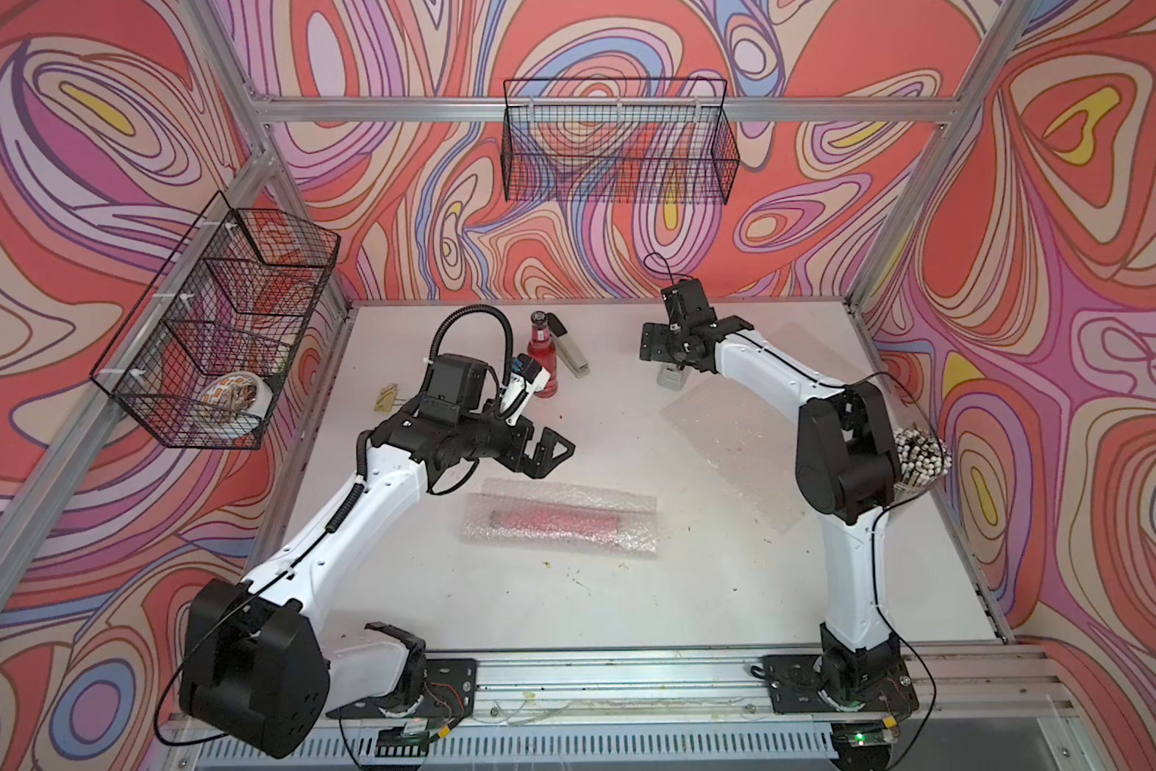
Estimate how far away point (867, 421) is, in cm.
57.7
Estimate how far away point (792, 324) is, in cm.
119.5
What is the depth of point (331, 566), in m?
0.445
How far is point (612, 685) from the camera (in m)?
0.766
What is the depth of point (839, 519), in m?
0.584
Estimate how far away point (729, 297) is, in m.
1.262
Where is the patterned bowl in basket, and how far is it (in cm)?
(236, 402), 73.2 cm
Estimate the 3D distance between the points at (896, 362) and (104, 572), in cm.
134.6
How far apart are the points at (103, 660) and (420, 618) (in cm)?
38.4
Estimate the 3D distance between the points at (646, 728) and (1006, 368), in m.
0.751
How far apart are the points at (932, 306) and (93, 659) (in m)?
1.351
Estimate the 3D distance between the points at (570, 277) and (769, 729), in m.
0.883
